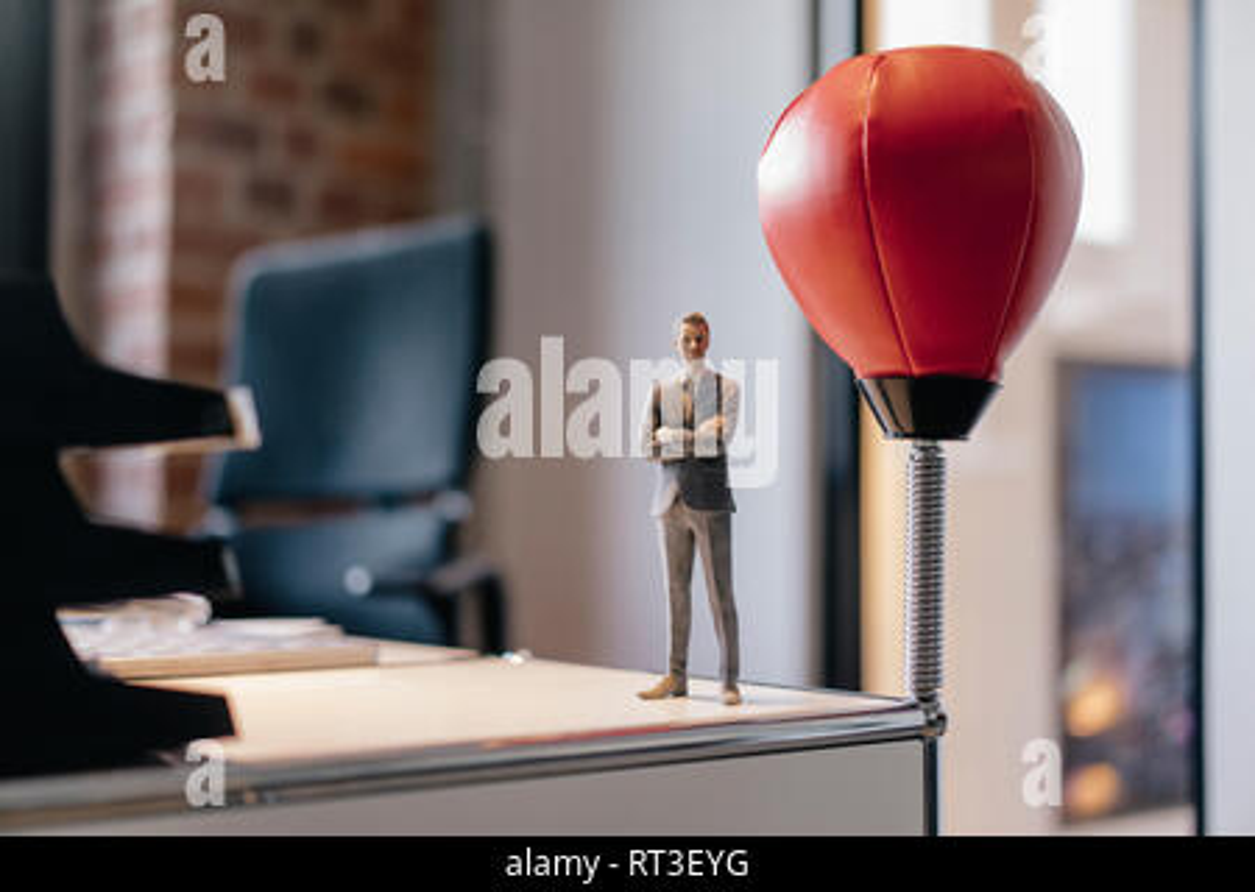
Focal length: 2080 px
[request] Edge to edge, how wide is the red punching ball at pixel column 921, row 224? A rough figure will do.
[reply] approximately 5 inches
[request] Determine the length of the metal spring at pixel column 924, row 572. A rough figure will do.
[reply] approximately 5 inches
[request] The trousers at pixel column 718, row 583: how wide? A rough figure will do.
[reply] approximately 1 inch
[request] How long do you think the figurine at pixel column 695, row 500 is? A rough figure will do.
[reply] approximately 6 inches
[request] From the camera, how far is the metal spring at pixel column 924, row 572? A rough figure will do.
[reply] approximately 37 inches
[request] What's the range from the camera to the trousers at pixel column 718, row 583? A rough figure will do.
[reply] approximately 36 inches
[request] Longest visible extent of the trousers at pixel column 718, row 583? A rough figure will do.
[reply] approximately 3 inches
